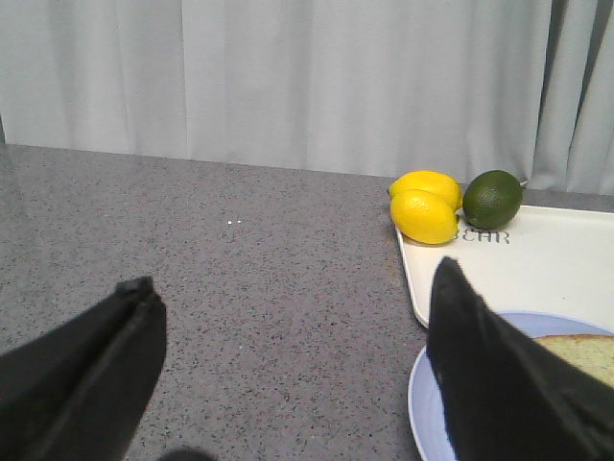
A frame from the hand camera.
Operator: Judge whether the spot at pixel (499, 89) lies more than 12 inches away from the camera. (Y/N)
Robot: Y
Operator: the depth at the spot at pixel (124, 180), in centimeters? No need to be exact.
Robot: 66 centimeters
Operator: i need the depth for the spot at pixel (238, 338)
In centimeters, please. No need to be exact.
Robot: 41 centimeters
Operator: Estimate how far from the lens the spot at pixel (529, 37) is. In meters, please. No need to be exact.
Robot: 0.62 meters
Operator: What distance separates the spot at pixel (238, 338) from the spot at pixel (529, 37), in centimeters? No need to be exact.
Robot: 53 centimeters
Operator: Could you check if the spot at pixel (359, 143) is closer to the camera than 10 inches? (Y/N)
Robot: N
